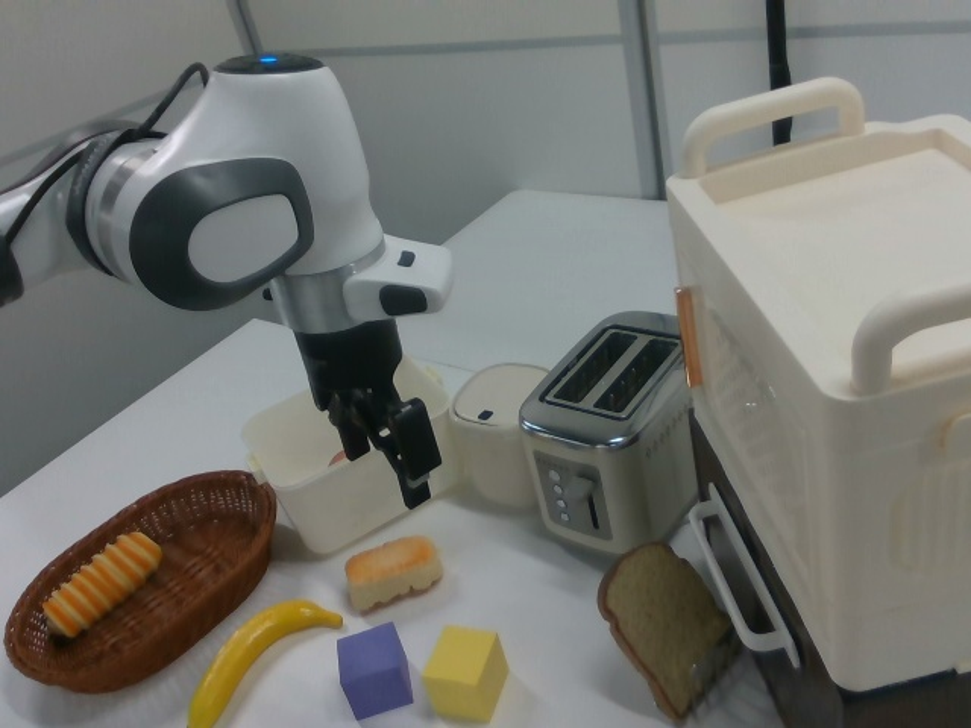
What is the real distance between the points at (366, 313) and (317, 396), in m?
0.166
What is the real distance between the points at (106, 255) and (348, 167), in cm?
15.8
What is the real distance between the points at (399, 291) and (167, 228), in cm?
16.3
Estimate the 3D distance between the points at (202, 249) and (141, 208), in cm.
4.0
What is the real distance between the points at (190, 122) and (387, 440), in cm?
27.1
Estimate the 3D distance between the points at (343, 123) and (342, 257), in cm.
8.7
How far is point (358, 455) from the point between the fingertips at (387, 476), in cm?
4.3
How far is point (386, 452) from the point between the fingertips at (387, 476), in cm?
7.0
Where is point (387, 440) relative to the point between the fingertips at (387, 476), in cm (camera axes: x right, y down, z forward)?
0.7, -3.6, -6.8
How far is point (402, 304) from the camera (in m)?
0.633
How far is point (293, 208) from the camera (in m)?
0.563
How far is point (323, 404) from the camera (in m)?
0.778
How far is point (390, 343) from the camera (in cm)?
67.8
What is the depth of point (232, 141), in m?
0.547
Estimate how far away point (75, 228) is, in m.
0.588
